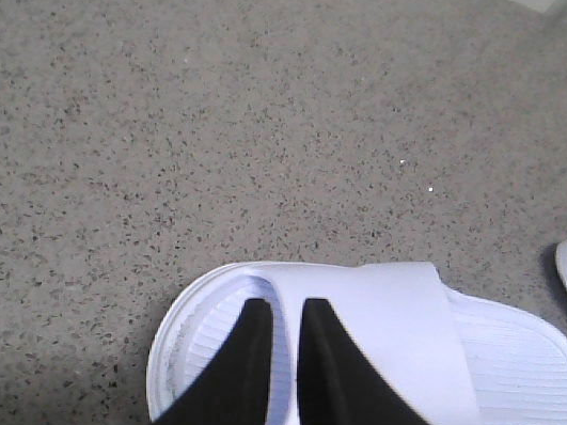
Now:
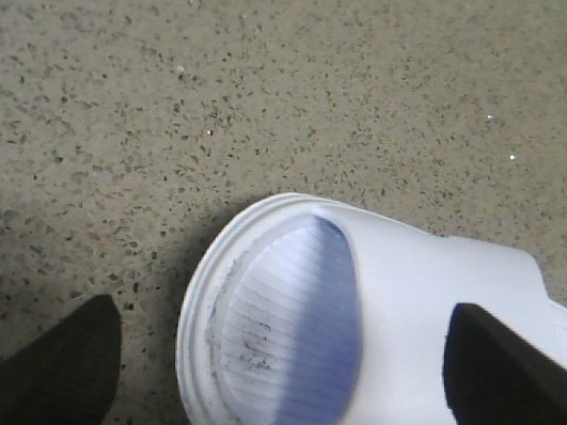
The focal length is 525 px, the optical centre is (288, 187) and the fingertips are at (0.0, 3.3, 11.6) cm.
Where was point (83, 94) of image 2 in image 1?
[49, 230]
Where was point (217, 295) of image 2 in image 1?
[170, 353]
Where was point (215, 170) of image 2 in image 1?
[166, 262]
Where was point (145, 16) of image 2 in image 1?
[89, 159]
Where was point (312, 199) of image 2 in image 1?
[247, 264]
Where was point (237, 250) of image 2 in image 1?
[183, 316]
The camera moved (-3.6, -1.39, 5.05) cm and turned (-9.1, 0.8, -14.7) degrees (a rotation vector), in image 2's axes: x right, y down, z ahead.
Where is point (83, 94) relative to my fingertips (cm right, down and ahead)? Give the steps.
Same point in image 1: (49, 230)
Lens distortion: small
Corrected for the turn = (49, 230) rotated by (9.1, -0.8, 14.7) degrees = (46, 83)
Shift in x = 46 - 83 = -37 px
Pixels from centre = 46 - 288 = -242 px
Depth = (focal length * move right - pixels from centre * move ahead) / shift = (525 * (-3.6) - (-242) * 5.05) / (-37) = (-1890 - (-1222.1)) / (-37) = -667.9 / (-37) = 18.1 cm
Right of the camera = (x - centre x) * depth / focal length = (83 - 288) * 18.1 / 525 = -7.1 cm
Down from the camera = (y - centre y) * depth / focal length = (94 - 187) * 18.1 / 525 = -3.2 cm
From the fingertips = (right, down, depth) - fingertips = (-7.1, -3.2, 18.1) - (0.0, 3.3, 11.6) = (-7.1, -6.5, 6.5) cm
Between the fingers? no
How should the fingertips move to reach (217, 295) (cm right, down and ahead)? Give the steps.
Same point in image 1: (170, 353)
Lens distortion: small
Corrected for the turn = (170, 353) rotated by (9.1, -0.8, 14.7) degrees = (139, 231)
Shift in x = 139 - 217 = -78 px
Pixels from centre = 139 - 288 = -149 px
Depth = (focal length * move right - pixels from centre * move ahead) / shift = (525 * (-3.6) - (-149) * 5.05) / (-78) = (-1890 - (-752.45)) / (-78) = -1137.55 / (-78) = 14.6 cm
Right of the camera = (x - centre x) * depth / focal length = (217 - 288) * 14.6 / 525 = -2.0 cm
Down from the camera = (y - centre y) * depth / focal length = (295 - 187) * 14.6 / 525 = 3.0 cm
From the fingertips = (right, down, depth) - fingertips = (-2.0, 3.0, 14.6) - (0.0, 3.3, 11.6) = (-2.0, -0.3, 3.0) cm
Between the fingers? no
